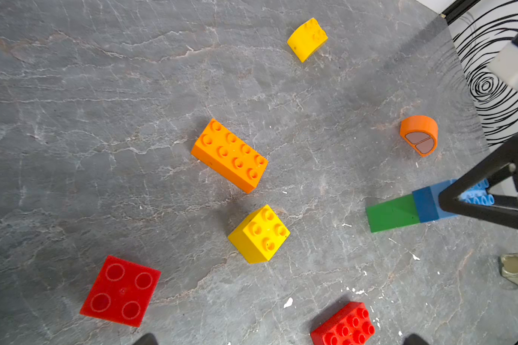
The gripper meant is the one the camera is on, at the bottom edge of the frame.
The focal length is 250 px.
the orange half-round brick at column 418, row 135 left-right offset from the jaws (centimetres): right 22
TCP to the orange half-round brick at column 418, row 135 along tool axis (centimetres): 34
